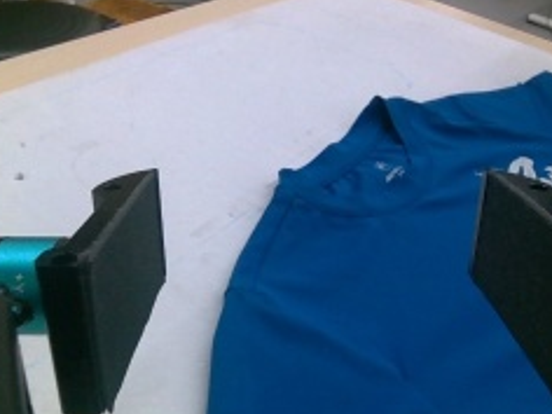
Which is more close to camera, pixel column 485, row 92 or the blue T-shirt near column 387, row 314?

the blue T-shirt near column 387, row 314

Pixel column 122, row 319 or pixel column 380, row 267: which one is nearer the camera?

pixel column 122, row 319

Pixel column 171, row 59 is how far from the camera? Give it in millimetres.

430 millimetres

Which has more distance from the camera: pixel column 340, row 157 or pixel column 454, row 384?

pixel column 340, row 157

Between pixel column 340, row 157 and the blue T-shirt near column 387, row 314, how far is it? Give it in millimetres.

129 millimetres

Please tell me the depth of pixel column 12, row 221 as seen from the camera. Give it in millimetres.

270 millimetres

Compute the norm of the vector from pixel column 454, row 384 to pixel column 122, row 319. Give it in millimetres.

183 millimetres

